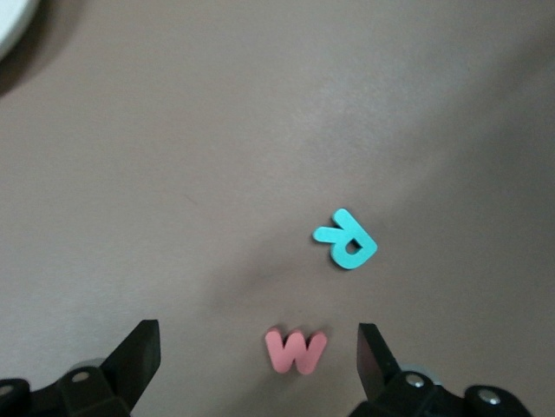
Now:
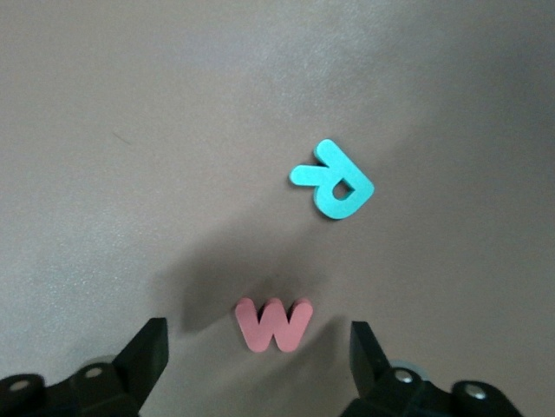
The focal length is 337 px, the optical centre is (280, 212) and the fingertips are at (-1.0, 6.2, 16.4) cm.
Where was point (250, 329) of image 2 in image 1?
[276, 353]
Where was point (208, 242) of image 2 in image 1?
[247, 282]
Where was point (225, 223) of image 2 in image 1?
[261, 267]
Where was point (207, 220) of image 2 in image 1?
[248, 264]
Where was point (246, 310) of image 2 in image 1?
[274, 338]
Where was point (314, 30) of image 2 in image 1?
[335, 130]
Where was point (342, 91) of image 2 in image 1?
[354, 173]
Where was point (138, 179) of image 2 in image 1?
[200, 230]
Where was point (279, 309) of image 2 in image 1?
[300, 339]
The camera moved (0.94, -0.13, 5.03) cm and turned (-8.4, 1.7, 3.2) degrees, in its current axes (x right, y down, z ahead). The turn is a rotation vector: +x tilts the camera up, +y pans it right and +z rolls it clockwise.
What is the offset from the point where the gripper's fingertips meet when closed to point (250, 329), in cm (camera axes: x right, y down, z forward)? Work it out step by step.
Match in image 1: (276, 353)
Lens distortion: small
Without the rotation = (276, 353) rotated by (8.4, -1.7, -3.2) degrees = (273, 298)
Shift in y = 298 - 329 = -31 px
Pixels from centre = 298 - 212 = 86 px
Depth = (focal length · move down - pixels from centre · move ahead) / shift = (337 · (-0.13) - 86 · 5.03) / (-31) = (-43.81 - 432.58) / (-31) = -476.39 / (-31) = 15.4 cm
Right of the camera = (x - centre x) · depth / focal length = (250 - 280) · 15.4 / 337 = -1.4 cm
Down from the camera = (y - centre y) · depth / focal length = (329 - 212) · 15.4 / 337 = 5.3 cm
Offset = (right, down, depth) - fingertips = (-1.4, 5.3, 15.4) - (-1.0, 6.2, 16.4) = (-0.4, -0.9, -1.0) cm
Between the fingers? yes
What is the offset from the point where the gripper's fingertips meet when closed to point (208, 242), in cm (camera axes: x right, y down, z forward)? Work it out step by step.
Match in image 1: (247, 282)
Lens distortion: small
Without the rotation = (247, 282) rotated by (8.4, -1.7, -3.2) degrees = (240, 234)
Shift in x = 240 - 208 = 32 px
Pixels from centre = 240 - 280 = -40 px
Depth = (focal length · move right - pixels from centre · move ahead) / shift = (337 · 0.94 - (-40) · 5.03) / 32 = (316.78 - (-201.2)) / 32 = 517.98 / 32 = 16.2 cm
Right of the camera = (x - centre x) · depth / focal length = (208 - 280) · 16.2 / 337 = -3.5 cm
Down from the camera = (y - centre y) · depth / focal length = (242 - 212) · 16.2 / 337 = 1.4 cm
Offset = (right, down, depth) - fingertips = (-3.5, 1.4, 16.2) - (-1.0, 6.2, 16.4) = (-2.5, -4.8, -0.2) cm
Between the fingers? no
